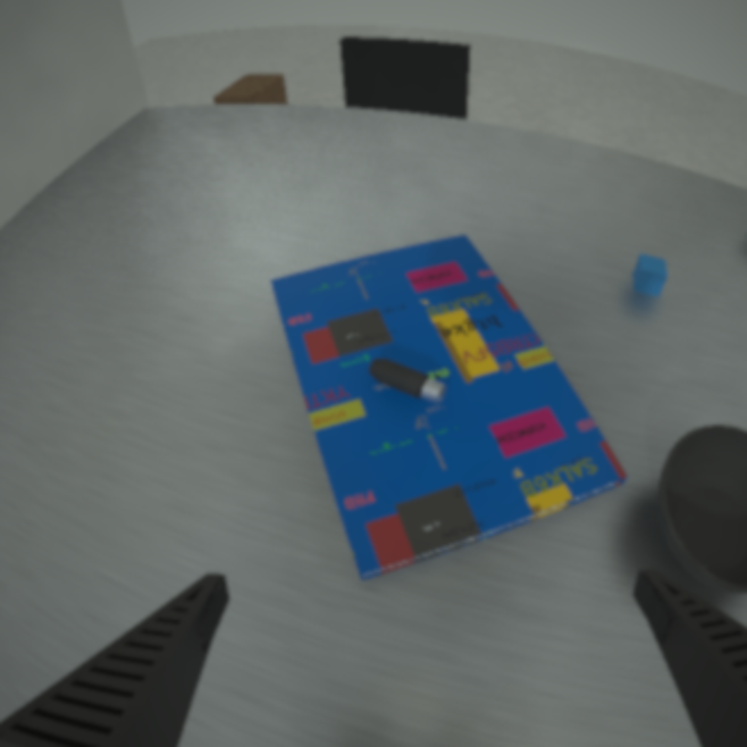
How far are the tips of the gripper jaws from the plug at pixel (407, 380)? Write numbers in words.
Eight inches

What's the z-distance of the book at pixel (457, 446) from the camera? Write numbers in words.
Twelve inches

What's the hand-relative offset to the block at pixel (650, 275)? Write numbers in words.
Eight inches to the right, then two inches up, then twelve inches forward

how far forward along the tool axis is the bowl at pixel (732, 509) relative to the finger tips
Write numbers in words.
Six inches

I need to line up with the bowl at pixel (732, 509). How far sideways? Write numbers in words.
Eight inches to the right

Which way to the book at pixel (457, 446) from the tool tip, left or right?
Right

How far does the hand have to reach forward to get level with the spot at pixel (645, 448)? Write numbers in words.
Eight inches

